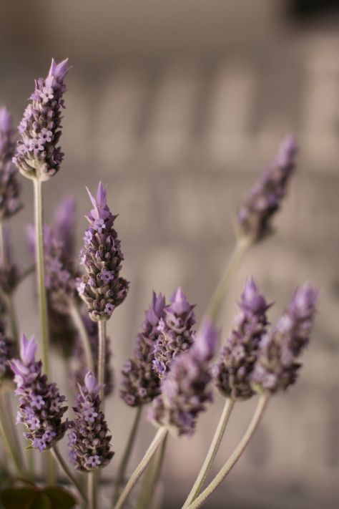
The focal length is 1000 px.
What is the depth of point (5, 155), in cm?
32.2
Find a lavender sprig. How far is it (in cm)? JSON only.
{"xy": [102, 260], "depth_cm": 28.5}
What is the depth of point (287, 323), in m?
0.265
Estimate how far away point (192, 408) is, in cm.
26.2
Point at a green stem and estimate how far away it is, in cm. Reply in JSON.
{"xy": [126, 454], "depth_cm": 35.7}
